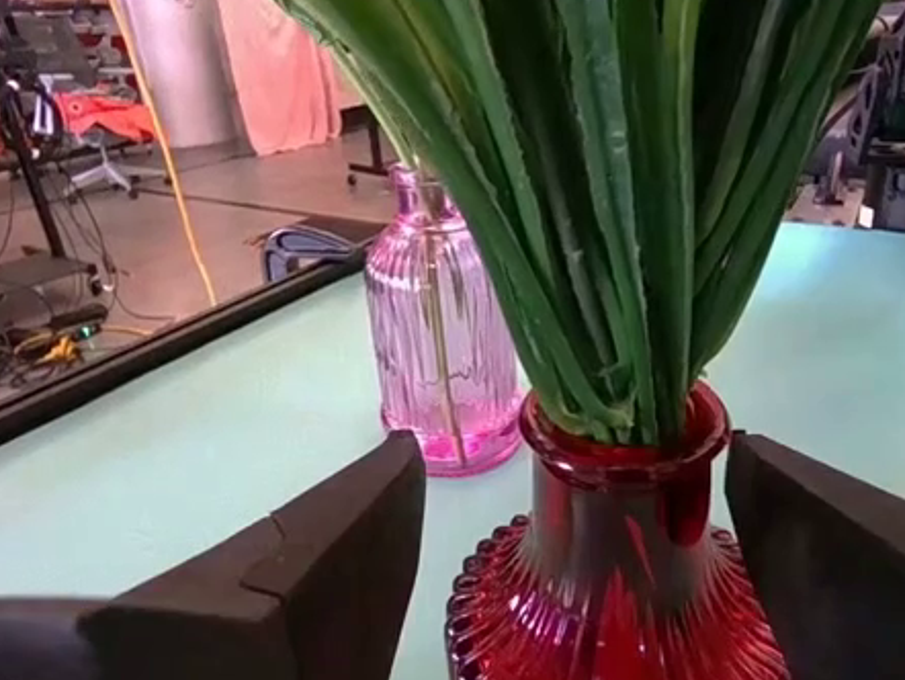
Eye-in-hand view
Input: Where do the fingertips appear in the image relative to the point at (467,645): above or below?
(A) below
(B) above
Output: B
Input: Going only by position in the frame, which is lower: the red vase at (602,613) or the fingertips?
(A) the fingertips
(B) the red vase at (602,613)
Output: B
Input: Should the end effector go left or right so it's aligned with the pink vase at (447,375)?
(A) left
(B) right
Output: A
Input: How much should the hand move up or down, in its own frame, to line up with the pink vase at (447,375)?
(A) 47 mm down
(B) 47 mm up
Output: A
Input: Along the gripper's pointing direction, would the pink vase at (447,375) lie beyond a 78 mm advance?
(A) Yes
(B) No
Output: A
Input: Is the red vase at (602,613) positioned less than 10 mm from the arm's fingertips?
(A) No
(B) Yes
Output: A
